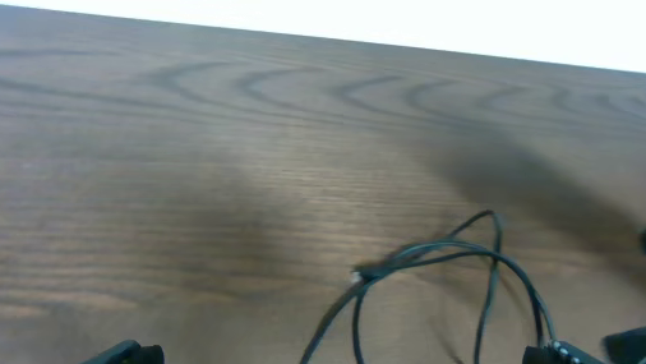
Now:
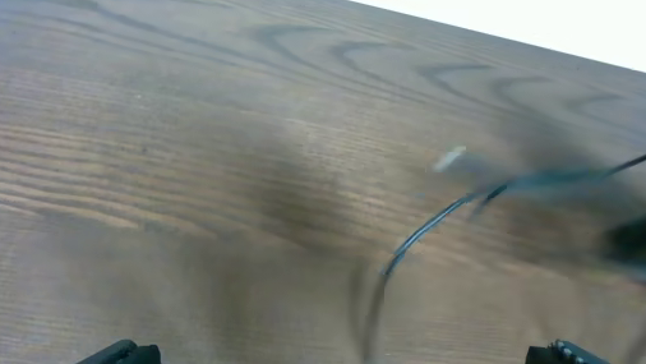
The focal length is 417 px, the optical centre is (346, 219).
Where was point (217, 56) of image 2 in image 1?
[113, 109]
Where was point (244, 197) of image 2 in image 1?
[161, 256]
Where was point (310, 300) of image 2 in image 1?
[248, 353]
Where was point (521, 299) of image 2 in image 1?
[462, 306]
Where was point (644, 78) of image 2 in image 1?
[544, 67]
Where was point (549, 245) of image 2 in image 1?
[481, 246]
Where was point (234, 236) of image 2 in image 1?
[155, 301]
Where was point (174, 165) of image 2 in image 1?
[78, 235]
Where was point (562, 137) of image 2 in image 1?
[478, 136]
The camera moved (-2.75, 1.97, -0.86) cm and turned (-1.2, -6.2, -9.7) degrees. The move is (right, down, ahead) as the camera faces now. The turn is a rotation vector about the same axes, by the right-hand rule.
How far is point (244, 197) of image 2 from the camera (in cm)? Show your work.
Match in image 1: (161, 256)
Lens distortion: small
With the camera's turn undone = (161, 256) rotated by (1.2, 6.2, 9.7) degrees = (210, 219)
Disparity in x = 210 − 244 = -34 px
Pixels from centre = 210 − 346 = -136 px
Depth = (focal length × move right − pixels from centre × move ahead) ÷ disparity = (417 × (-2.75) − (-136) × (-0.86)) ÷ (-34) = (-1146.75 − 116.96) ÷ (-34) = -1263.71 ÷ (-34) = 37.2 cm
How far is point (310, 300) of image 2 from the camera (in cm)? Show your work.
Match in image 1: (248, 353)
Lens distortion: small
With the camera's turn undone = (248, 353) rotated by (1.2, 6.2, 9.7) degrees = (275, 327)
Disparity in x = 275 − 310 = -35 px
Pixels from centre = 275 − 346 = -71 px
Depth = (focal length × move right − pixels from centre × move ahead) ÷ disparity = (417 × (-2.75) − (-71) × (-0.86)) ÷ (-35) = (-1146.75 − 61.06) ÷ (-35) = -1207.81 ÷ (-35) = 34.5 cm
